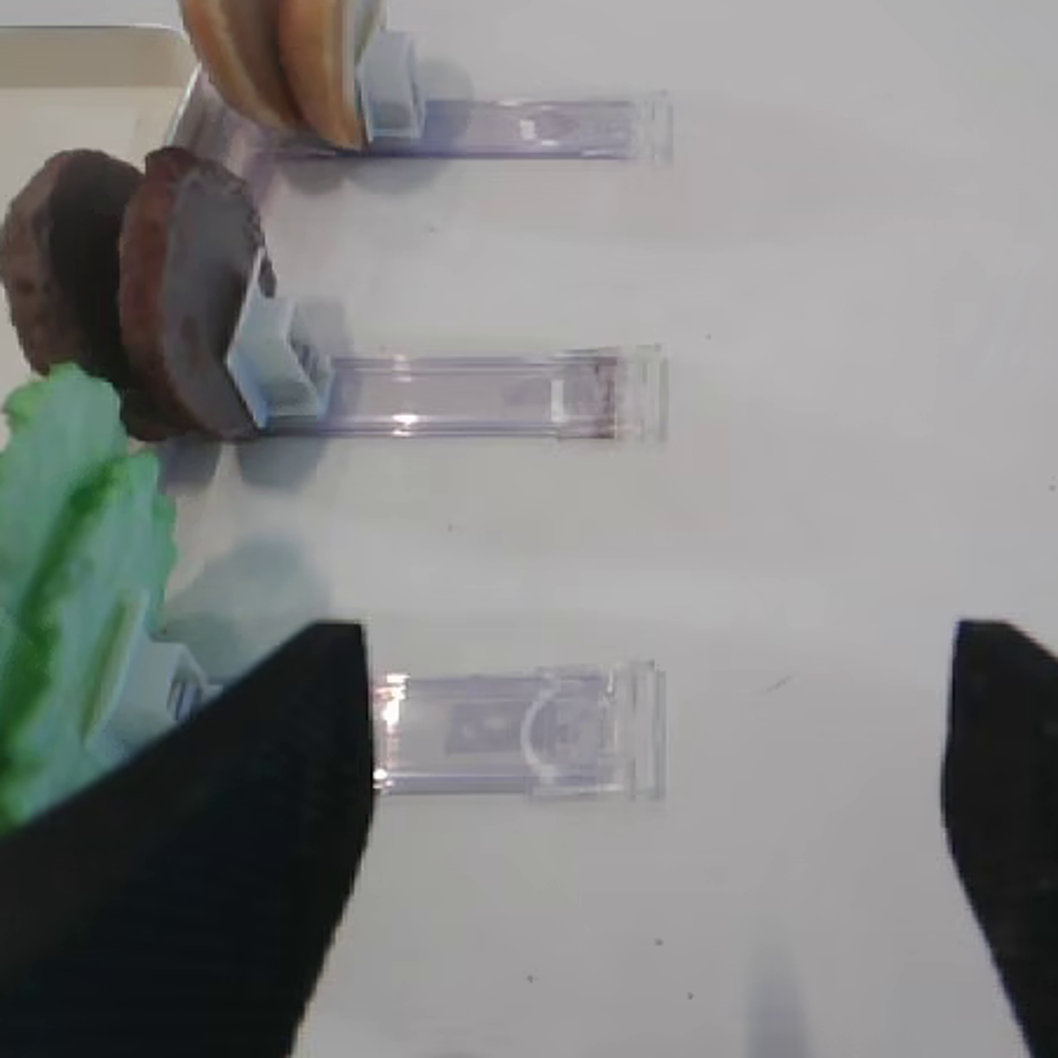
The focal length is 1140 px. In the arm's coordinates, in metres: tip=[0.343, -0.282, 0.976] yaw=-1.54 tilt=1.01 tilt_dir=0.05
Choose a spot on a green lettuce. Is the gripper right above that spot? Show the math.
Green lettuce: pixel (45, 592)
Spot straight below the gripper: (682, 1045)
Error right in the picture ≈ -0.135 m
Error up in the picture ≈ 0.072 m
Picture right, in the arm's axes = (cos(yaw), sin(yaw)) = (cos(-1.54), sin(-1.54)) = (0.031, -1.000)
Picture up, in the arm's axes = (-sin(yaw), cos(yaw)) = (1.000, 0.031)
Move = error right * picture right + error up * picture up = -0.135 * (0.031, -1.000) + 0.072 * (1.000, 0.031) = (0.068, 0.137) m
Goal = tip + move = (0.343, -0.282) + (0.068, 0.137) = (0.411, -0.145) m
Distance to move = sqrt(0.068^2 + 0.137^2) = 0.153 m
Lined up (within 0.02 m)? 0.153 >= 0.02, so no
